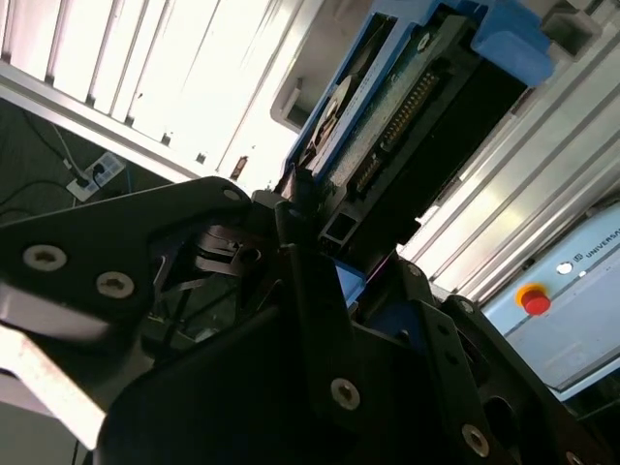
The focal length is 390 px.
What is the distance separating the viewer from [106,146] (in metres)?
0.406

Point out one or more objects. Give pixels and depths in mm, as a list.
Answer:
- disk (408,108): 102 mm

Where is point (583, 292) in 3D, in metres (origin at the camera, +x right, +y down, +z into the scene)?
(0.334, 0.074, 0.461)

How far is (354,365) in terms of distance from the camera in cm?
7.1

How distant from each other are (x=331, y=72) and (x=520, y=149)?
0.712 ft

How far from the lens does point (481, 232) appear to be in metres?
0.458

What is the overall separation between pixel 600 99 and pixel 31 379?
1.580ft

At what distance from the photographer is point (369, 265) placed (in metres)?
0.121

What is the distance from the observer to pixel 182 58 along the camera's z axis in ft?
1.188

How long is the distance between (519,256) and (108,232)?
500 millimetres

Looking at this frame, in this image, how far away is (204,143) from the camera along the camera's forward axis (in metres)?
0.407

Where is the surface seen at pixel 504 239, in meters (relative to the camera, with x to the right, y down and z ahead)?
(0.237, 0.011, 0.463)

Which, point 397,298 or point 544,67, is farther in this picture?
point 397,298

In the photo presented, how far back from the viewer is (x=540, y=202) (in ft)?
1.431

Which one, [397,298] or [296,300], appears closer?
[296,300]

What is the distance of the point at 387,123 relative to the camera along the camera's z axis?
0.106m

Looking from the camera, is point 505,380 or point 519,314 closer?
point 505,380

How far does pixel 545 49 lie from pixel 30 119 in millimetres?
1535
